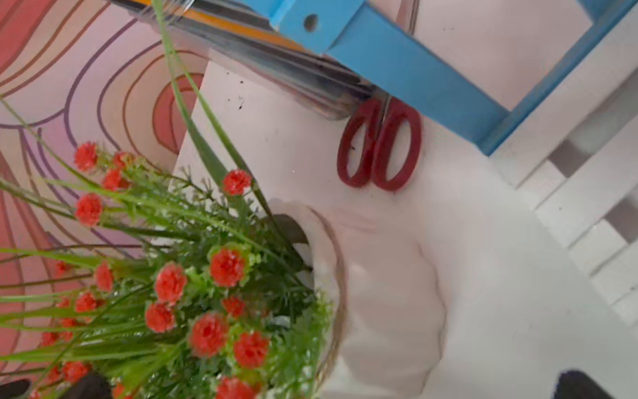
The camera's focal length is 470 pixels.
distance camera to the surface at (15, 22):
451 millimetres
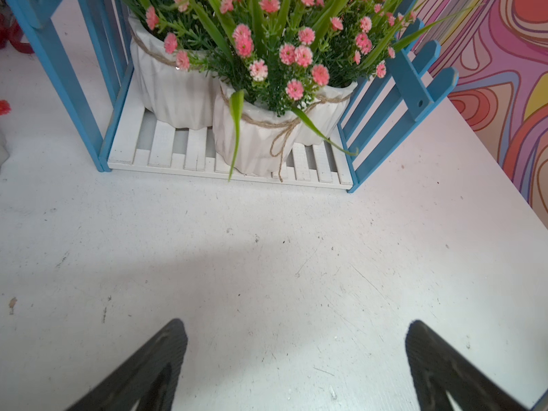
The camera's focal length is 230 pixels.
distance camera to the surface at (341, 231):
282 millimetres
